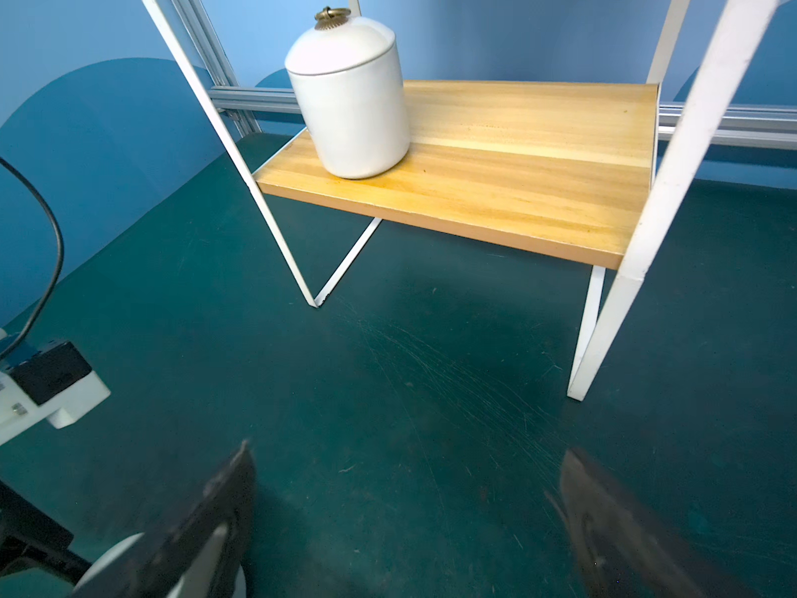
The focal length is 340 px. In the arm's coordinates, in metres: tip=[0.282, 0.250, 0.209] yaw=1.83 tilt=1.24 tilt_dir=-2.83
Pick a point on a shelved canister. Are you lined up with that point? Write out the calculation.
Shelved canister: pixel (349, 104)
Going straight down, the gripper lands at: (446, 569)
Gap right in the picture ≈ -0.031 m
Gap up in the picture ≈ 0.206 m
Picture right, in the arm's axes = (cos(yaw), sin(yaw)) = (cos(1.83), sin(1.83)) = (-0.256, 0.967)
Picture up, in the arm's axes = (-sin(yaw), cos(yaw)) = (-0.967, -0.256)
Move = gap right × picture right + gap up × picture up = -0.031 × (-0.256, 0.967) + 0.206 × (-0.967, -0.256) = (-0.191, -0.083) m
New position = tip + move = (0.282, 0.250) + (-0.191, -0.083) = (0.091, 0.167) m
Length of the move = √((-0.191)² + (-0.083)²) = 0.208 m
Lined up (within 0.02 m)? 0.208 ≥ 0.02, so no
